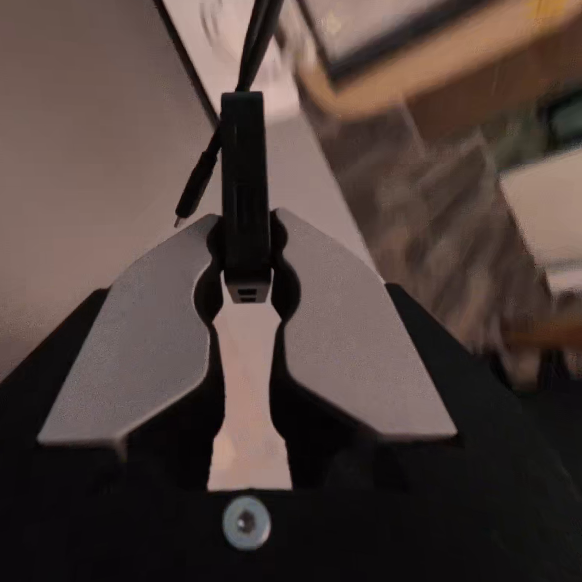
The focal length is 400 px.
- Pick the farther one: the black flat switch @ (242, 176) or the point at (9, 88).
= point at (9, 88)
- Compare the depth of the point at (423, 405) and the point at (259, 32); which is closer to the camera?
= point at (423, 405)
- is the point at (344, 539) closer than 87 millimetres to the camera
= yes
- The point at (234, 434) — depth in millimetres?
= 387
